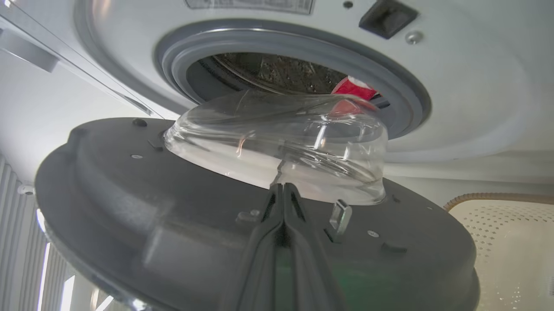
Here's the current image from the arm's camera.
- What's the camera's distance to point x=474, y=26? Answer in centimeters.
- About 9.9 cm
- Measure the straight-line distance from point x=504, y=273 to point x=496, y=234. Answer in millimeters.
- About 76 mm
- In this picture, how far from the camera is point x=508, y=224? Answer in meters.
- About 0.324 m
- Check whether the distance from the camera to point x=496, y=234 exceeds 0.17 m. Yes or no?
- Yes
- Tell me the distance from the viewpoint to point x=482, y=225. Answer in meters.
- About 0.337 m
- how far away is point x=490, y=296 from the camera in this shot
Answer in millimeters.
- About 336 mm
